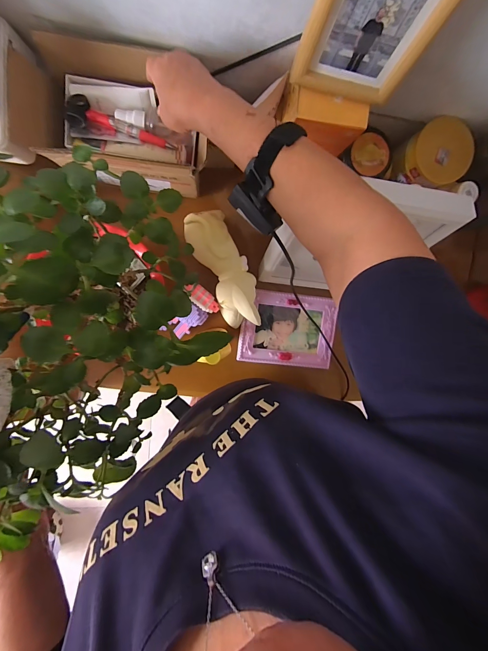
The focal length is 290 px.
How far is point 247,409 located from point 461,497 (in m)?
0.158

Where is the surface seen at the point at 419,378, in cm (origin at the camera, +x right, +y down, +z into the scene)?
(10.2, 3.1, 17.2)

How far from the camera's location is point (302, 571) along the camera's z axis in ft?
0.502

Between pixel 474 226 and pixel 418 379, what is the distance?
710 millimetres

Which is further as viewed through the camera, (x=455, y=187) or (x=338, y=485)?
(x=455, y=187)

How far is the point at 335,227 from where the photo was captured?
0.820 ft

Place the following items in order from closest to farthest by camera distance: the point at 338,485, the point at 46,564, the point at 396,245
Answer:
the point at 338,485 → the point at 396,245 → the point at 46,564

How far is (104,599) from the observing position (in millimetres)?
204

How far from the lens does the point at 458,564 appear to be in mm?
129

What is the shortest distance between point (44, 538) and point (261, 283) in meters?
0.501

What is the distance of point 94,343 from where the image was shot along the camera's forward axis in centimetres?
23.2

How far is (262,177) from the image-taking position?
0.934 ft

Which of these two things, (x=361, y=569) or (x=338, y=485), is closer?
(x=361, y=569)

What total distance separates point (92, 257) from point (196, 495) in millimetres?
214

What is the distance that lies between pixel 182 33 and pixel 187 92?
120mm

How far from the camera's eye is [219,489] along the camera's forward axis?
21.6cm

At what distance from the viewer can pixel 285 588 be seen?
0.151 meters

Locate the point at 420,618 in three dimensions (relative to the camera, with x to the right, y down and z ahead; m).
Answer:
(0.073, 0.121, 0.126)

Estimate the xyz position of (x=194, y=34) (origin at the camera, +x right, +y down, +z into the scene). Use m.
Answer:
(-0.061, -0.357, 0.340)

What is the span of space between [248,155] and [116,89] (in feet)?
0.851

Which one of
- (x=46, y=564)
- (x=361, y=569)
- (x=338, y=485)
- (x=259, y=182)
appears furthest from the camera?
(x=46, y=564)

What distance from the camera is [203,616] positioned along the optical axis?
0.164 metres

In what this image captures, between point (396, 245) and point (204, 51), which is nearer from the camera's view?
point (396, 245)
